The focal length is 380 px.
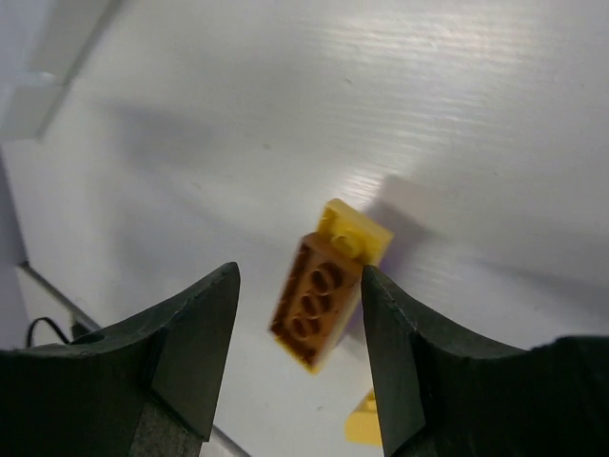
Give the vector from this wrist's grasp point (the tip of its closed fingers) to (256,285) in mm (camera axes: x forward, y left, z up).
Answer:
(105, 32, -21)

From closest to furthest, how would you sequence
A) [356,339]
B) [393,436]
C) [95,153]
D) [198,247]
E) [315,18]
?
[393,436], [315,18], [356,339], [198,247], [95,153]

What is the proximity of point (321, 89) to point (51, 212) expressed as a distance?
43.1cm

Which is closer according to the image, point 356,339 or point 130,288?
point 356,339

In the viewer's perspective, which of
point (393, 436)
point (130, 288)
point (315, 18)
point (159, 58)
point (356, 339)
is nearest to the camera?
point (393, 436)

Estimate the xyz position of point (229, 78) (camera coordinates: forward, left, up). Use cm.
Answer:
(21.5, 4.8, 8.6)

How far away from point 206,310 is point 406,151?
0.108 m

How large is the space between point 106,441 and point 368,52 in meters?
0.161

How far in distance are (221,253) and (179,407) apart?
187 millimetres

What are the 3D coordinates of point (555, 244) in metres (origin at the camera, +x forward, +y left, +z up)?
(0.139, -0.092, -0.007)

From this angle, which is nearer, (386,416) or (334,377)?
(386,416)

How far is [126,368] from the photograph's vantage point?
0.205ft

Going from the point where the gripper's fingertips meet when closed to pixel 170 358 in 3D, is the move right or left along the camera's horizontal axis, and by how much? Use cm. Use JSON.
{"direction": "left", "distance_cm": 2.5}

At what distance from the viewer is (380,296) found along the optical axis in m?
0.107

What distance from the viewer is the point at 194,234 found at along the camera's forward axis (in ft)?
0.927

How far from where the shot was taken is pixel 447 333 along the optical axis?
80 millimetres

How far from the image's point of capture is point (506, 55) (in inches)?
5.19

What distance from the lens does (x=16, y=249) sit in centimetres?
60.4

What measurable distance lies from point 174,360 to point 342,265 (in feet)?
0.286

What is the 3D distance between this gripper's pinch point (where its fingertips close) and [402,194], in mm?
62

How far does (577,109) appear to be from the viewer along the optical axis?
12.4 cm

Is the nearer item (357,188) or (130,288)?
(357,188)

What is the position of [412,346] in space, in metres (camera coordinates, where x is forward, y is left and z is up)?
(0.072, -0.019, -0.023)

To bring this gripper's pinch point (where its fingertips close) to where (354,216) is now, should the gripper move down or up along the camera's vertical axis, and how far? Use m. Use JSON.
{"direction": "up", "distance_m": 0.023}

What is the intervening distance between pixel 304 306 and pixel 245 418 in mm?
195

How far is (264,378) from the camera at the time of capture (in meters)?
0.281

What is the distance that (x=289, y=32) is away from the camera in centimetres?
18.3
